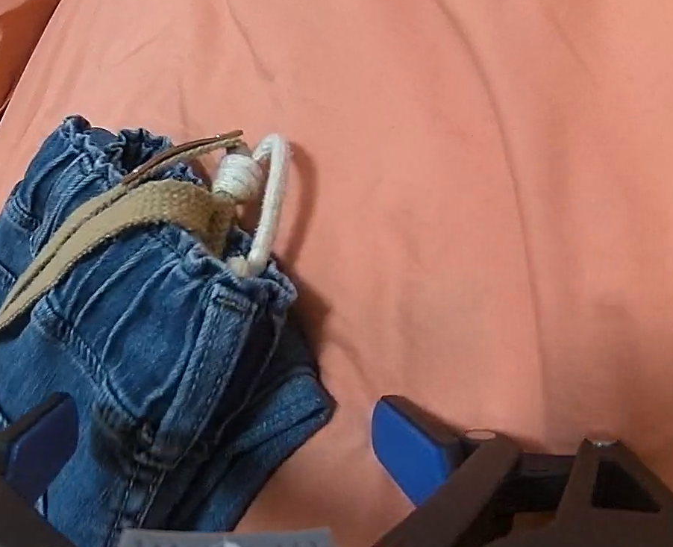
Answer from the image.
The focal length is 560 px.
Between the spot at pixel column 396, row 425 and the spot at pixel column 62, row 13, the one that lies farther from the camera is the spot at pixel column 62, row 13.
Of the two, the spot at pixel column 583, row 48 and the spot at pixel column 137, row 308, the farther is the spot at pixel column 137, row 308.
The spot at pixel column 263, row 437 is at a depth of 13.4 centimetres.
Comparing the spot at pixel column 244, row 68 and the spot at pixel column 553, row 19, the more distant object is the spot at pixel column 244, row 68.
